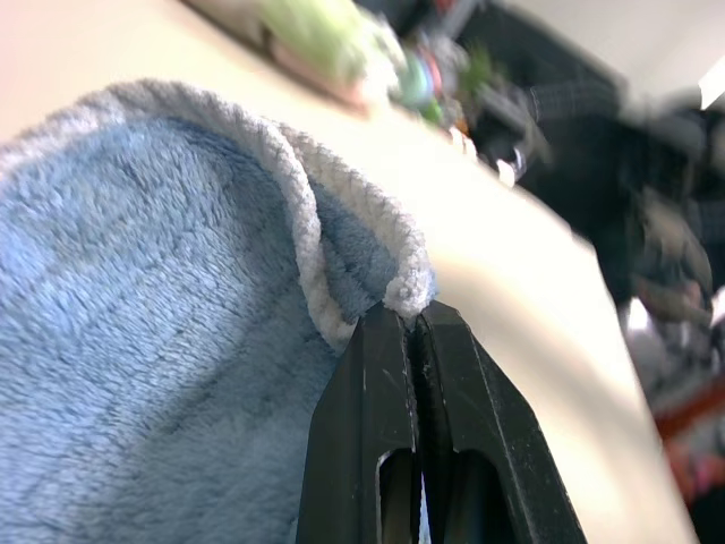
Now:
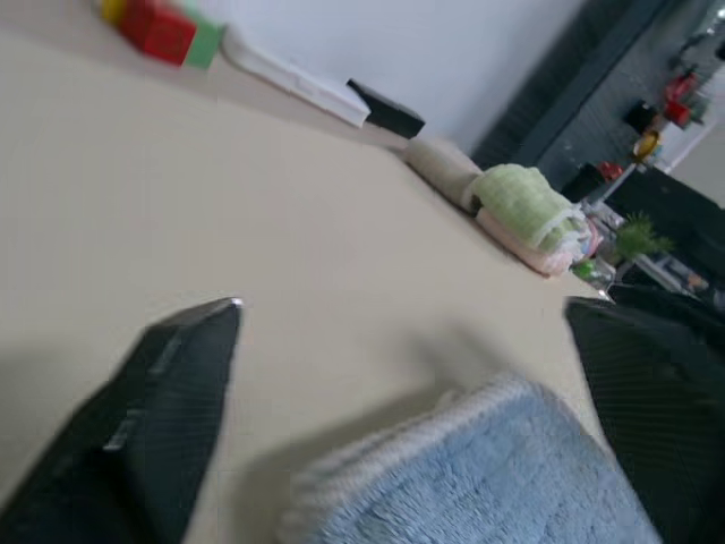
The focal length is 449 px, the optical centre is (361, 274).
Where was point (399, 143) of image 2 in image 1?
out of view
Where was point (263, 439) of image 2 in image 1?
out of view
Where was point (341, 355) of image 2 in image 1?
out of view
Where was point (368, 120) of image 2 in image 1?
out of view
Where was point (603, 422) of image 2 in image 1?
on the gripper
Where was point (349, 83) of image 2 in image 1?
out of view
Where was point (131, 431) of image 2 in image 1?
on the gripper
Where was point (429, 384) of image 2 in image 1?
hidden
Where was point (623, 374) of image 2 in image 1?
on the gripper
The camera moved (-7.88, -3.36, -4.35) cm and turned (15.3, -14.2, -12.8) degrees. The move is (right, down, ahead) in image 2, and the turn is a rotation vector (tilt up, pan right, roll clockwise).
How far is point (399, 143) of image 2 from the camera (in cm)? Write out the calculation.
Match in image 1: out of view, so can't triangulate
Estimated depth ≈ 71.0 cm
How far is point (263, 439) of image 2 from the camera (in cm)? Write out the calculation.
Match in image 1: out of view, so can't triangulate
Estimated depth ≈ 13.8 cm
